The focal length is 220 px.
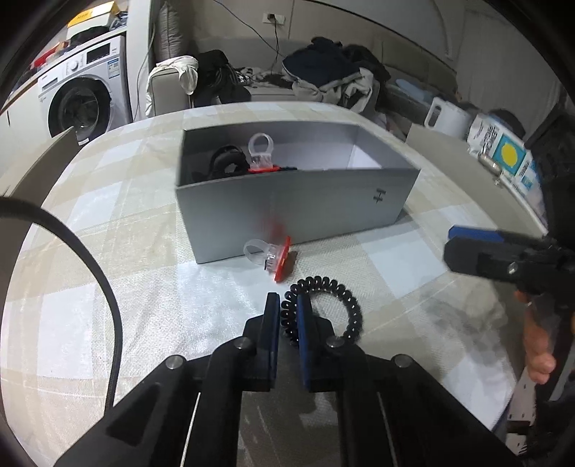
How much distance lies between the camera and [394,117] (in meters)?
1.556

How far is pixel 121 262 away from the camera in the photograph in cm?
13.6

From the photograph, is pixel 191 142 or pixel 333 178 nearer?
pixel 333 178

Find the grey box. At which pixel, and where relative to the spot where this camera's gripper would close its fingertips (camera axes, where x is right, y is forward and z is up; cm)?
[298,205], offset (0.7, 0.6, 6.0)

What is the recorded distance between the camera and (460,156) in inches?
11.44

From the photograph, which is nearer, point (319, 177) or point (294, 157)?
point (319, 177)

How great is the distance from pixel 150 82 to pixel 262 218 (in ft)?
3.457

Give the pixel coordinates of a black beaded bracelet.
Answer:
[349,304]

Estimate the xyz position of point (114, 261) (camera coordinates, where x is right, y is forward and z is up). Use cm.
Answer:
(-13.8, 13.6, -1.3)

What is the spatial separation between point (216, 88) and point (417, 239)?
3.628 ft

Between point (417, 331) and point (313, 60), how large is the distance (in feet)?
4.547

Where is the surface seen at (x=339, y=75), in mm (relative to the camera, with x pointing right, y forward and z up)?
(295, 954, 961)

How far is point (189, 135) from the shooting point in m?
0.157

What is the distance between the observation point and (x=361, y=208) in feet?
0.528

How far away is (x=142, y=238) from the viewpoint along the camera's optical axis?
6.06 inches

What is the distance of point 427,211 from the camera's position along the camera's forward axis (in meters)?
0.224

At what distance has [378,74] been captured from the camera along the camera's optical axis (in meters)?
1.035

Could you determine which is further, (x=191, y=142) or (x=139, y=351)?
(x=191, y=142)

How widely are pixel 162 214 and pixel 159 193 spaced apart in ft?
0.123
